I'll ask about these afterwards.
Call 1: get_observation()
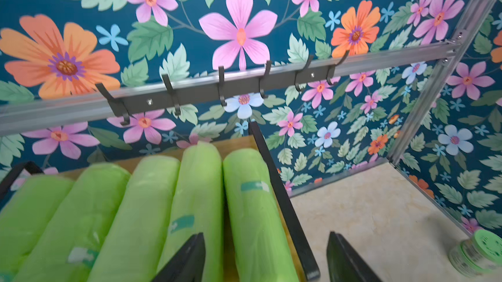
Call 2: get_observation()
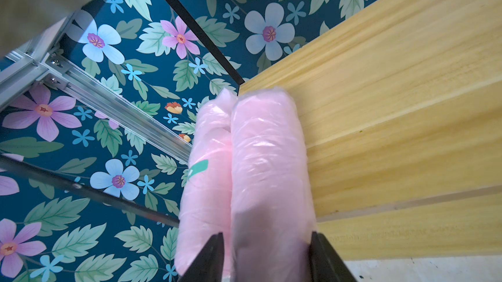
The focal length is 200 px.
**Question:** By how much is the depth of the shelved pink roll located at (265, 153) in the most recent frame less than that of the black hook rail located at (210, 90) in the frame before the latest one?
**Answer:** 21.8 centimetres

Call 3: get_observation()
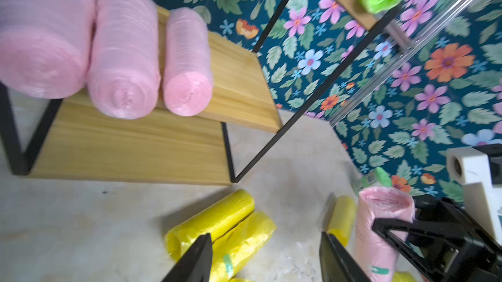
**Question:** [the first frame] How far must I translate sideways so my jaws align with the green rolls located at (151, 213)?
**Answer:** Left by 10.0 centimetres

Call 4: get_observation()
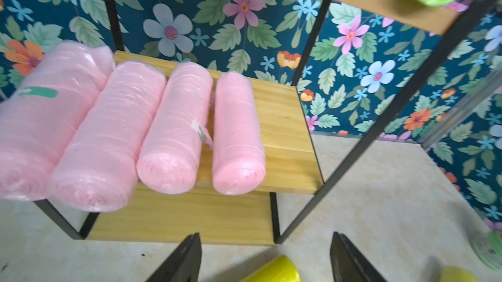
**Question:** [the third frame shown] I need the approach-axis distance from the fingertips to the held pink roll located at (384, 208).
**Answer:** About 9.5 centimetres

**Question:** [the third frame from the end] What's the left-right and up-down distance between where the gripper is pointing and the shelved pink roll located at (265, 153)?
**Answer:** Left by 0.2 centimetres; up by 2.7 centimetres

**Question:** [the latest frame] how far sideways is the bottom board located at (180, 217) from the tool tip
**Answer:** Left by 14.6 centimetres

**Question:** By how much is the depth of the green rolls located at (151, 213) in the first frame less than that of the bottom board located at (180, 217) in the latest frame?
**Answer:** 15.6 centimetres

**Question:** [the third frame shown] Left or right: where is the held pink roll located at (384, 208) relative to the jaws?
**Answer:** Right

